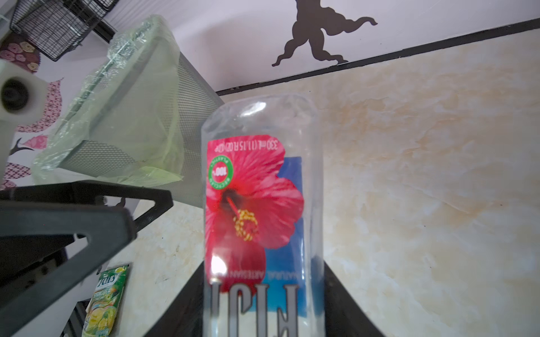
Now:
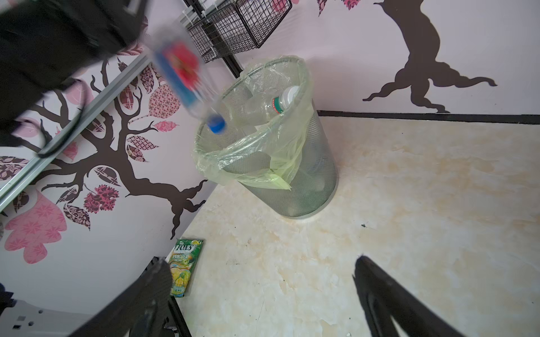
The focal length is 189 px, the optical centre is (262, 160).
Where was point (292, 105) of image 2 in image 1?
[129, 70]
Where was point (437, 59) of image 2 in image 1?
[322, 4]
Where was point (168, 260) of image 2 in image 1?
[91, 302]
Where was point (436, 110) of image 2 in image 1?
[336, 61]
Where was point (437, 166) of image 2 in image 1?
[341, 116]
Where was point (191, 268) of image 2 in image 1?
[115, 302]
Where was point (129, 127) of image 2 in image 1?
out of view
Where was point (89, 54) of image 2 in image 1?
moved
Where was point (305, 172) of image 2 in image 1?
[200, 155]
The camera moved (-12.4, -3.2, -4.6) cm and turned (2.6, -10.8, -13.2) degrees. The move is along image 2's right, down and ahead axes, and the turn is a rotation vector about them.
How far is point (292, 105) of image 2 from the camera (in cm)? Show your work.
Same point in image 1: (129, 70)
Lens distortion: small, but non-square pixels can throw off triangulation
Depth by eye ≈ 28.1 cm
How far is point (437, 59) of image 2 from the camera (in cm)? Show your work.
Same point in image 1: (322, 4)
Lens distortion: small, but non-square pixels can throw off triangulation
Depth by eye ≈ 40.5 cm
